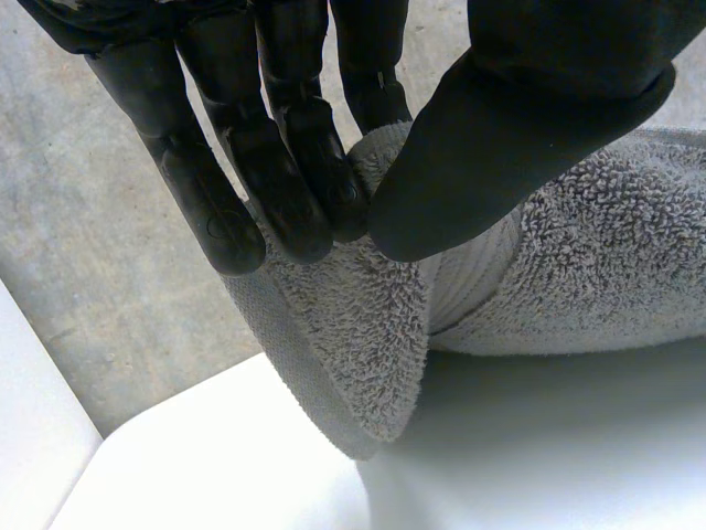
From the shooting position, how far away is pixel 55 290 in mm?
530

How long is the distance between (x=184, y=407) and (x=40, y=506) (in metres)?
0.162

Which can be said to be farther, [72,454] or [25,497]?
[72,454]

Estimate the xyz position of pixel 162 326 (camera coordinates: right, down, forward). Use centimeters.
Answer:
(-25.2, 7.6, 56.7)

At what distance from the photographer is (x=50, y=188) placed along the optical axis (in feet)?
1.688

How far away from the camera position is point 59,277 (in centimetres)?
52.9

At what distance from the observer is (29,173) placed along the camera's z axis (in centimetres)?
50.7

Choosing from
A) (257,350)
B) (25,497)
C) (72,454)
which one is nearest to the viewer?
(25,497)

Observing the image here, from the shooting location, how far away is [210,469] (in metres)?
0.386

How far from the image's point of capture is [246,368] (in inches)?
22.35

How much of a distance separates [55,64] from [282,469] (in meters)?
0.517

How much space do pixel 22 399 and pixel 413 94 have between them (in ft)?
1.964

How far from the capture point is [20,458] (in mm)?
411

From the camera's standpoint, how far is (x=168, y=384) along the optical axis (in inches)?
22.77

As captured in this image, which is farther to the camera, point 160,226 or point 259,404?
point 160,226

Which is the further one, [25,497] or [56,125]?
[56,125]

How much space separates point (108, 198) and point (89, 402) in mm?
264

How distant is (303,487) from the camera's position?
1.035 ft

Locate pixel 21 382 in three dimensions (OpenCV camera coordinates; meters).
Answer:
(-0.357, 0.122, 0.460)

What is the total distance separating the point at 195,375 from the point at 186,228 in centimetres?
20.0

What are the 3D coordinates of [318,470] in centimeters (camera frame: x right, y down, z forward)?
(-2.7, 15.2, 32.5)

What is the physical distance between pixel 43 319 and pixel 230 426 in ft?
0.950

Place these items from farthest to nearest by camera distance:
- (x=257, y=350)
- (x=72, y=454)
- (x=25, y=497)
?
1. (x=257, y=350)
2. (x=72, y=454)
3. (x=25, y=497)
